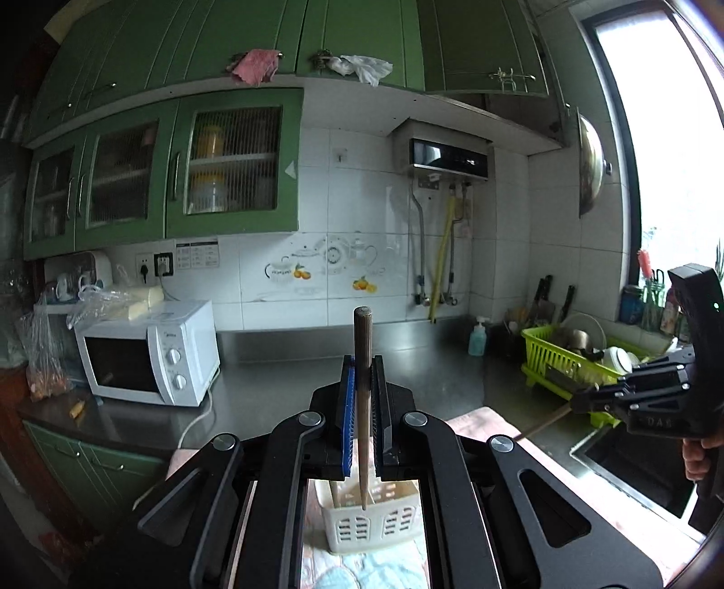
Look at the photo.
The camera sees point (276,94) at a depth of 58.8 cm.
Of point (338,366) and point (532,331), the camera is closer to point (532,331).
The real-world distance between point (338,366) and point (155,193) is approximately 83.3 cm.
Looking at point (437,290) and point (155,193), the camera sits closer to point (155,193).
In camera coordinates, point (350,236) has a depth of 105.2 cm.
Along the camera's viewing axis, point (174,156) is 54.4 cm out.
